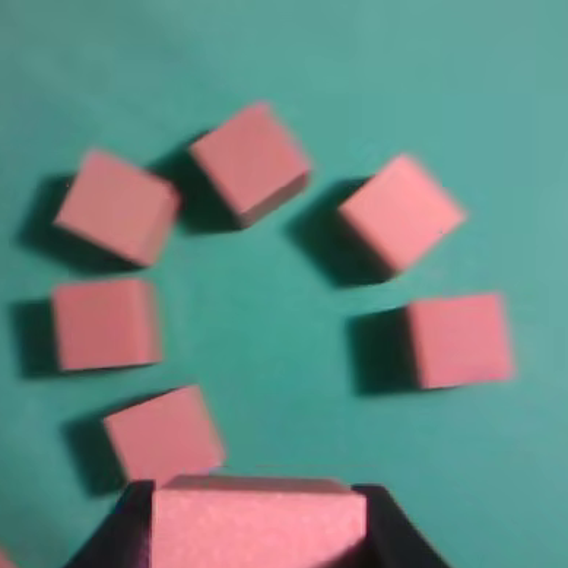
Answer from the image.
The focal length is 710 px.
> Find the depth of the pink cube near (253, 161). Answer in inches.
9.9 inches.
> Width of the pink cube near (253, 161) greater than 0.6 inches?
Yes.
